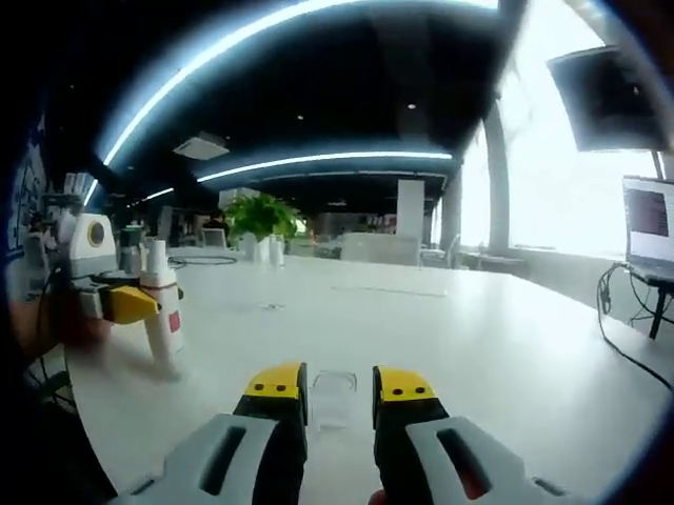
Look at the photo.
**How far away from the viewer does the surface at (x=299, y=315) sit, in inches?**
13.3 inches.

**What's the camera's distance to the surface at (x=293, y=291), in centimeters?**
48.8 centimeters.

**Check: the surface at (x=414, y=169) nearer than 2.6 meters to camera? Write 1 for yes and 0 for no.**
0

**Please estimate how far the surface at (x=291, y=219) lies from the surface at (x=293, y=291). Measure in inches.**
22.9 inches.

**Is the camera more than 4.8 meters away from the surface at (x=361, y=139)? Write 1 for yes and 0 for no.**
0

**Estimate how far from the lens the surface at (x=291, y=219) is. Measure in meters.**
0.993 meters.

